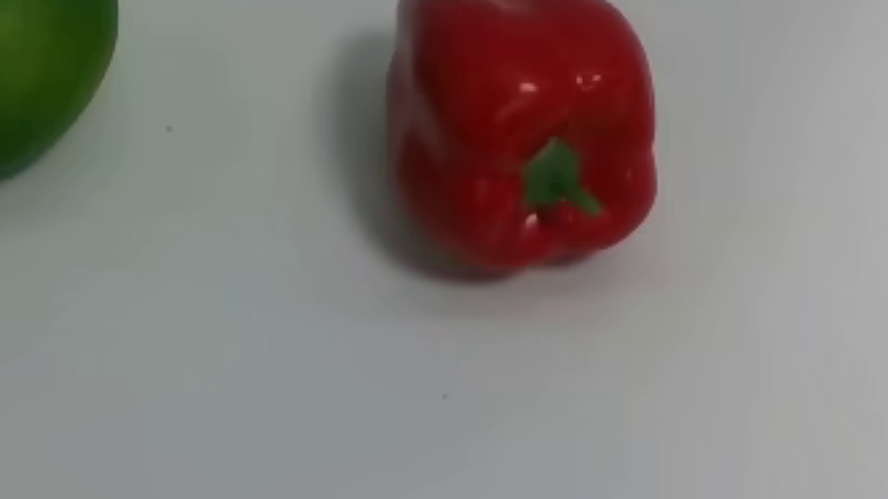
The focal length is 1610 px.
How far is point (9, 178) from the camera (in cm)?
46.3
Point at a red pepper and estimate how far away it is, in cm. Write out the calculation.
Pixel: (519, 89)
Edge pixels: (387, 123), (652, 114)
Apparent span = sqrt((652 - 387)^2 + (123 - 114)^2) = 265 px
True span: about 7.3 cm
Distance = focal length * true span / apparent span = 1610 * 7.3 / 265 = 44.4 cm
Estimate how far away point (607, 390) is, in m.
0.432
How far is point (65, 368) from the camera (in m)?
0.426
